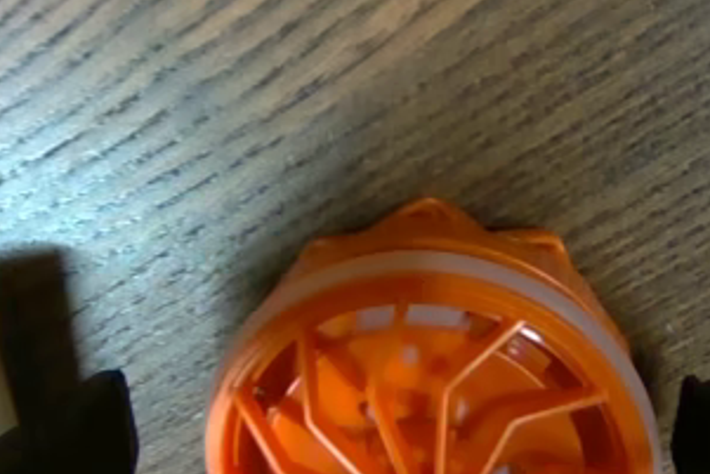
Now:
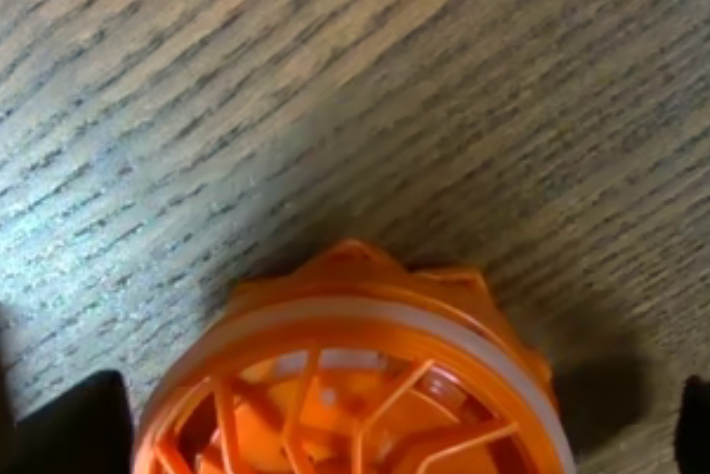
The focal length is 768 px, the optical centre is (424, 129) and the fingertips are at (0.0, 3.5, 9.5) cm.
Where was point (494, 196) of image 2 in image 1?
[580, 161]
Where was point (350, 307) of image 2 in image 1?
[436, 262]
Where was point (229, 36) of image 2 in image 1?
out of view
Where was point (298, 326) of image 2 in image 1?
[383, 280]
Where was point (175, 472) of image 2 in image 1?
[254, 422]
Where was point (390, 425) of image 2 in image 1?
[469, 388]
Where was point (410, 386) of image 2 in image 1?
[497, 347]
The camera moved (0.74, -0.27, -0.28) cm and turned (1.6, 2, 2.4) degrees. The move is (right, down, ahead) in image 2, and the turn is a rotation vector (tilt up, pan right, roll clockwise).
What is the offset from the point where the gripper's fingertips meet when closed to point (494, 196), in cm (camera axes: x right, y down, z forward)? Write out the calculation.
Match in image 1: (580, 161)
Lens distortion: small
With the camera's turn undone = (580, 161) rotated by (-1.6, -2, -2.4) degrees = (554, 176)
Disparity in x = 554 − 494 = 60 px
Pixels from centre = 554 − 424 = 130 px
Depth = (focal length × move right − pixels from centre × move ahead) ÷ disparity = (768 × 0.74 − 130 × (-0.28)) ÷ 60 = (568.32 − (-36.4)) ÷ 60 = 604.72 ÷ 60 = 10.1 cm
Right of the camera = (x − centre x) × depth ÷ focal length = (494 − 424) × 10.1 ÷ 768 = 0.9 cm
Down from the camera = (y − centre y) × depth ÷ focal length = (196 − 129) × 10.1 ÷ 768 = 0.9 cm
From the fingertips = (right, down, depth) − fingertips = (0.9, 0.9, 10.1) − (0.0, 3.5, 9.5) = (0.9, -2.6, 0.6) cm
Would closing now pinch that exact spot? no
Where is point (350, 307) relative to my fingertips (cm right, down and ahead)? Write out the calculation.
Match in image 1: (436, 262)
Lens distortion: small
With the camera's turn undone = (436, 262) rotated by (-1.6, -2, -2.4) degrees = (415, 284)
Disparity in x = 415 − 350 = 65 px
Pixels from centre = 415 − 424 = -9 px
Depth = (focal length × move right − pixels from centre × move ahead) ÷ disparity = (768 × 0.74 − (-9) × (-0.28)) ÷ 65 = (568.32 − 2.52) ÷ 65 = 565.8 ÷ 65 = 8.7 cm
Right of the camera = (x − centre x) × depth ÷ focal length = (350 − 424) × 8.7 ÷ 768 = -0.8 cm
Down from the camera = (y − centre y) × depth ÷ focal length = (307 − 129) × 8.7 ÷ 768 = 2.0 cm
From the fingertips = (right, down, depth) − fingertips = (-0.8, 2.0, 8.7) − (0.0, 3.5, 9.5) = (-0.8, -1.5, -0.8) cm
Would closing now pinch that exact spot? maybe
